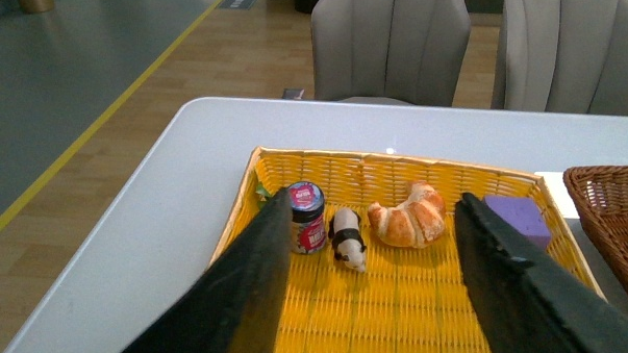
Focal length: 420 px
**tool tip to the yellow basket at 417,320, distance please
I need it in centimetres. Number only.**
38.2

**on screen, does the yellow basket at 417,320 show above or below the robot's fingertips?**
below

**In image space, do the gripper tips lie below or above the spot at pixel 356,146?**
below

